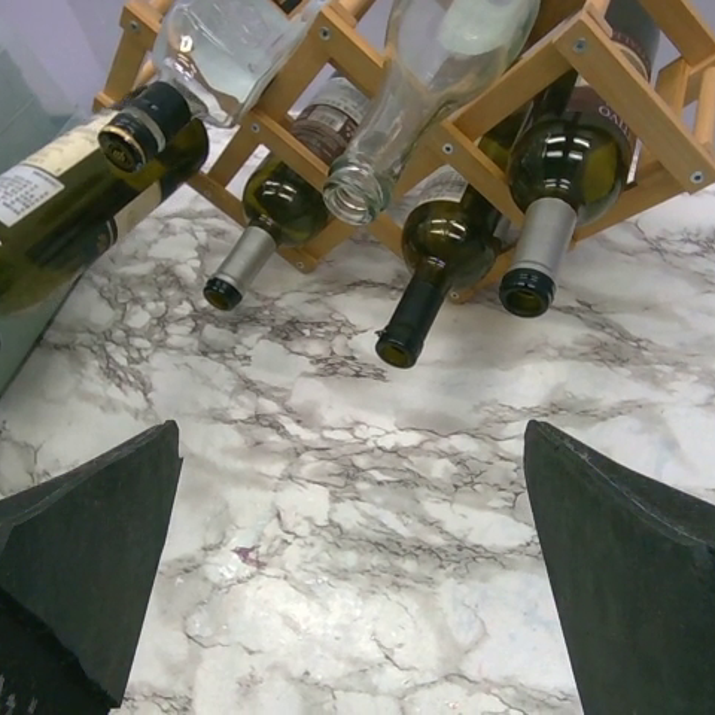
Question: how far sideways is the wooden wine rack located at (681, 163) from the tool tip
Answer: 18.3 centimetres right

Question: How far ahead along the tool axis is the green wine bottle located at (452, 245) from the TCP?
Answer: 24.9 centimetres

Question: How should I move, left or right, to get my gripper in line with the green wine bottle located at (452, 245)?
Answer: right

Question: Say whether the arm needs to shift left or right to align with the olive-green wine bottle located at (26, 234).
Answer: left

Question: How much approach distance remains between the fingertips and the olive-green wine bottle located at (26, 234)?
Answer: 19.7 centimetres

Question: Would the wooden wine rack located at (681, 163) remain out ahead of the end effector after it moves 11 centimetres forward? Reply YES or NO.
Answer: YES

